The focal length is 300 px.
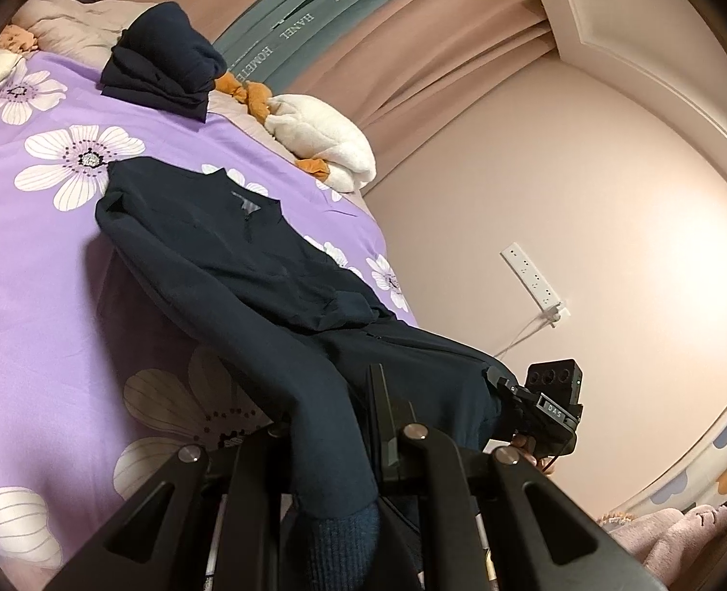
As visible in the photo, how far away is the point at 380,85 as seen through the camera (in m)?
1.30

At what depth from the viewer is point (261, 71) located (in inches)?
41.09

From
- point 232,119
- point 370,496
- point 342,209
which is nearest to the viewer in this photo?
point 370,496

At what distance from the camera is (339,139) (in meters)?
0.88

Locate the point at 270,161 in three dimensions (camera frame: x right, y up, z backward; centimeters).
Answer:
(-25.5, 37.0, -73.3)

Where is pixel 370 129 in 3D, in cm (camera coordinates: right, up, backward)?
(4.4, 92.8, -148.0)

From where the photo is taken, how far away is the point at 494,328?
1.15 metres

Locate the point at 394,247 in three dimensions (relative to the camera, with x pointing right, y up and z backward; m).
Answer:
(0.167, 0.259, -1.573)

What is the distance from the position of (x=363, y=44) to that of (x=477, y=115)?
828 millimetres

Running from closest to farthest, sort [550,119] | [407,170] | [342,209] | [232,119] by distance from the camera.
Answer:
[232,119], [342,209], [550,119], [407,170]

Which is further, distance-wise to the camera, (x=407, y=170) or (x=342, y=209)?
(x=407, y=170)

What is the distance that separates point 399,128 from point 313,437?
1794 mm

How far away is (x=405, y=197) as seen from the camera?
163.3cm

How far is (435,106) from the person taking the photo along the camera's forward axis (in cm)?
147.0

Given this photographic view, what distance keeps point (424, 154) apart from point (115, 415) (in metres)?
1.86

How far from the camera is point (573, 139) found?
109.4 cm

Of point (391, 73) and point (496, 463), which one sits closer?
point (496, 463)

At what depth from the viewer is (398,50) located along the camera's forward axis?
1138 millimetres

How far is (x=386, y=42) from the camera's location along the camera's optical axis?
1.09 m

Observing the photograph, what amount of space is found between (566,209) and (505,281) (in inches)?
18.24

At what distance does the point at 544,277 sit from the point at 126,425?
132.6 centimetres

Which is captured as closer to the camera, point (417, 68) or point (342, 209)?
point (342, 209)

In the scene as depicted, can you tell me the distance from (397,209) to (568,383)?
1483 millimetres
